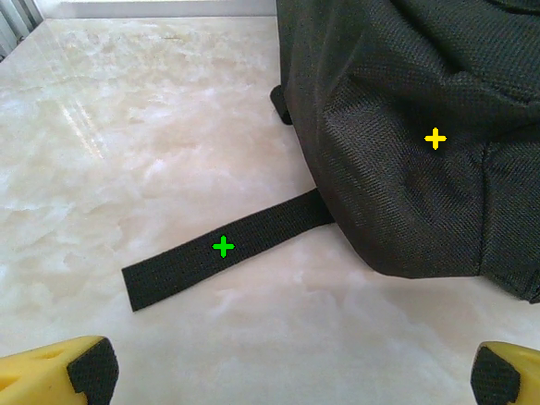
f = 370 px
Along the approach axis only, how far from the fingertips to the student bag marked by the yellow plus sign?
About 2.0 inches.

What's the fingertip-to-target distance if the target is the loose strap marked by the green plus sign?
About 4.1 inches.

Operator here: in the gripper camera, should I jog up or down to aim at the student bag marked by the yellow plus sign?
Up.

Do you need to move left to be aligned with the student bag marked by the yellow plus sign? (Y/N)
N.

